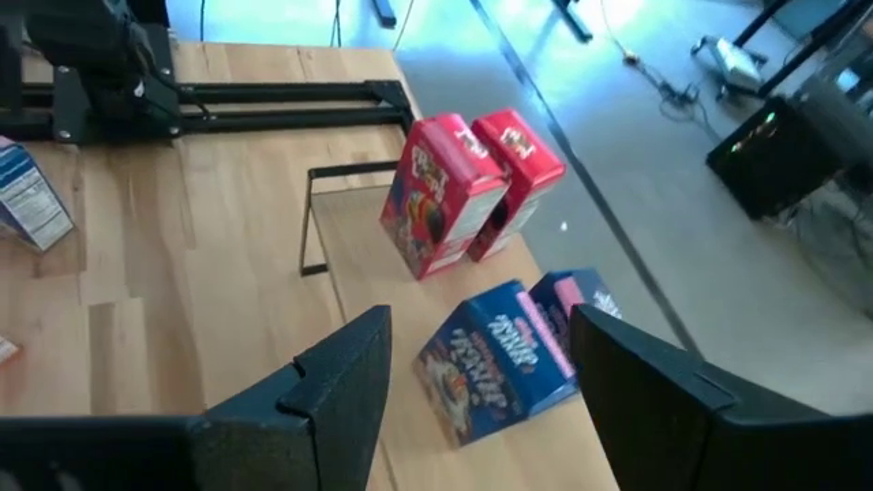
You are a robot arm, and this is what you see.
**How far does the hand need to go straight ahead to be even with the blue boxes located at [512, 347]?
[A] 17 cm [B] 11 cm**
B

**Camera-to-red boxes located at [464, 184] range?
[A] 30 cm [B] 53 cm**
A

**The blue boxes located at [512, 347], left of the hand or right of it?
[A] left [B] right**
B

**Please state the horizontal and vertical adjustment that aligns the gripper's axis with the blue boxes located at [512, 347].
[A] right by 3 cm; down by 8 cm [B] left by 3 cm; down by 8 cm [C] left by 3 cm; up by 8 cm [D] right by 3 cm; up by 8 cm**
A

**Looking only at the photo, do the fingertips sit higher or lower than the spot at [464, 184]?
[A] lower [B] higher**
A

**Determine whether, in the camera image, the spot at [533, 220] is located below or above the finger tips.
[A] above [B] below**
A

